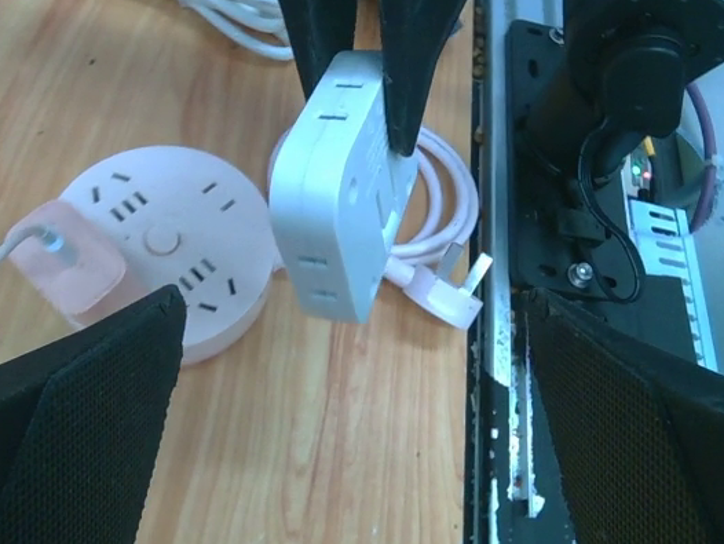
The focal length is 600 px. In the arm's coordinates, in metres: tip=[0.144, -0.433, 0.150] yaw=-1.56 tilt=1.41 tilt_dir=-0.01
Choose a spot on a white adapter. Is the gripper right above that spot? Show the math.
White adapter: at (342, 178)
Where the gripper would land: (351, 293)
Offset right in the picture ≈ -0.008 m
Offset up in the picture ≈ 0.012 m
Picture right, in the arm's axes = (cos(yaw), sin(yaw)) = (cos(-1.56), sin(-1.56)) = (0.011, -1.000)
Picture up, in the arm's axes = (-sin(yaw), cos(yaw)) = (1.000, 0.011)
Move = offset right · picture right + offset up · picture up = -0.008 · (0.011, -1.000) + 0.012 · (1.000, 0.011) = (0.012, 0.008) m
Goal = tip + move = (0.144, -0.433) + (0.012, 0.008) = (0.156, -0.425) m
Length of the move = √(0.012² + 0.008²) = 0.014 m
Lined up (within 0.02 m)? 0.014 < 0.02, so yes
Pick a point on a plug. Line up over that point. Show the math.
Plug: at (448, 299)
Where the gripper would land: (351, 293)
Offset right in the picture ≈ 0.061 m
Offset up in the picture ≈ 0.048 m
Picture right, in the arm's axes = (cos(yaw), sin(yaw)) = (cos(-1.56), sin(-1.56)) = (0.011, -1.000)
Picture up, in the arm's axes = (-sin(yaw), cos(yaw)) = (1.000, 0.011)
Move = offset right · picture right + offset up · picture up = 0.061 · (0.011, -1.000) + 0.048 · (1.000, 0.011) = (0.049, -0.060) m
Goal = tip + move = (0.144, -0.433) + (0.049, -0.060) = (0.193, -0.493) m
Length of the move = √(0.049² + (-0.060)²) = 0.077 m
Lined up before the move (within 0.02 m)? 0.077 ≥ 0.02, so no
